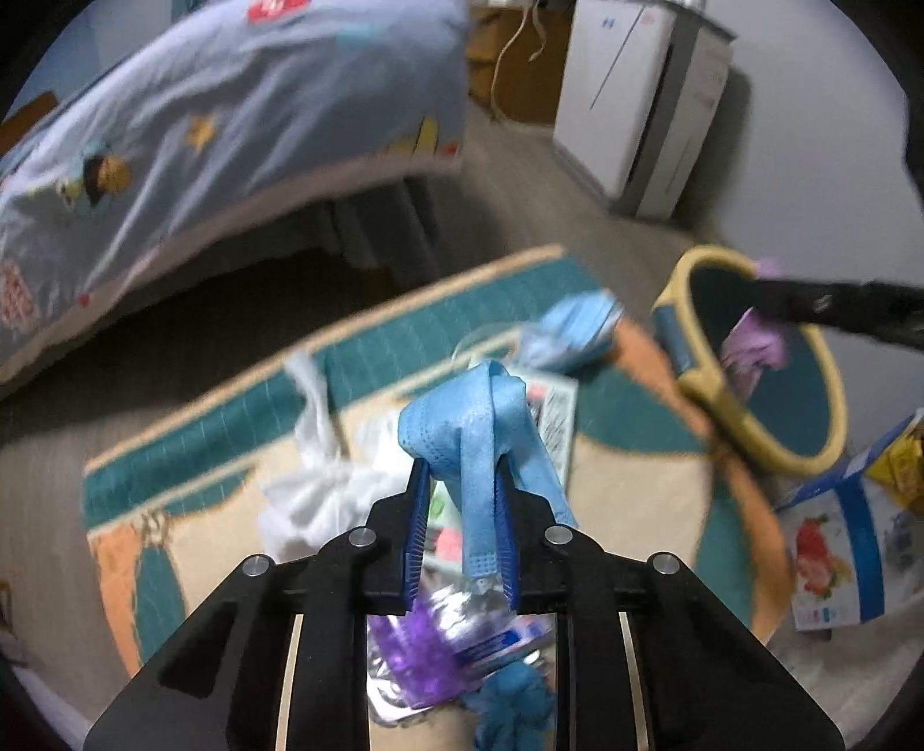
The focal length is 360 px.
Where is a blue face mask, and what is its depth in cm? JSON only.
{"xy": [572, 335], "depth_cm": 22.6}
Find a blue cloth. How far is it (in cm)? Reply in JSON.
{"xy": [476, 418], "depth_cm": 11.0}
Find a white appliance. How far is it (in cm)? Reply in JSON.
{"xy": [633, 134], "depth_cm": 57.2}
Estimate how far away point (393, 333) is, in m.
0.26
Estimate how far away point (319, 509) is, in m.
0.16
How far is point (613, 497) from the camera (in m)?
0.20
